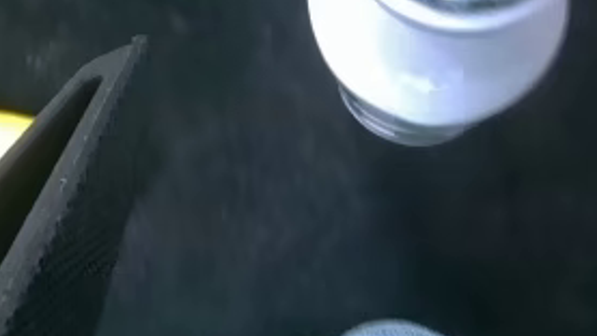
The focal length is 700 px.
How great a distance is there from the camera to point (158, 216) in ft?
0.794

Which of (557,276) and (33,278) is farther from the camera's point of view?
(557,276)

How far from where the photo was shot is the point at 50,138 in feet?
0.363

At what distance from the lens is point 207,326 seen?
23.9 centimetres

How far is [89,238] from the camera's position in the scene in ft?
0.356

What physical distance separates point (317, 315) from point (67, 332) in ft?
0.470

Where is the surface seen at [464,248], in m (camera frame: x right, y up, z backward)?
(0.054, -0.026, -0.228)

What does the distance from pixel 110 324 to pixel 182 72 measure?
0.087 metres

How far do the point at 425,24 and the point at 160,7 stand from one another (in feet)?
0.534

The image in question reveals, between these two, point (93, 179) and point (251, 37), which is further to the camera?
point (251, 37)

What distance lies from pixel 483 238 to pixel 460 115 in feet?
0.348

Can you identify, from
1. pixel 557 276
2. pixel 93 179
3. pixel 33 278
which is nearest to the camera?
pixel 33 278

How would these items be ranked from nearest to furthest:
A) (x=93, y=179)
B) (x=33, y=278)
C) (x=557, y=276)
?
(x=33, y=278) < (x=93, y=179) < (x=557, y=276)

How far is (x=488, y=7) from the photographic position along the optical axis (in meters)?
0.087

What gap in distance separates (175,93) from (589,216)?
0.469ft

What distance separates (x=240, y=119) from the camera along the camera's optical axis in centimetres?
23.8

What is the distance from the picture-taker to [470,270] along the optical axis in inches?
8.97

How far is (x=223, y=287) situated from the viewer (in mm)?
239

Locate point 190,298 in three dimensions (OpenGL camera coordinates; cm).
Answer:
(-3.5, -4.3, -24.0)

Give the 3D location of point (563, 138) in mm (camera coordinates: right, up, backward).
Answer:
(87, 9, -223)

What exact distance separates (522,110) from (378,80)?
11.5 cm

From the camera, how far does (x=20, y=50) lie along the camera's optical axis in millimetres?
246
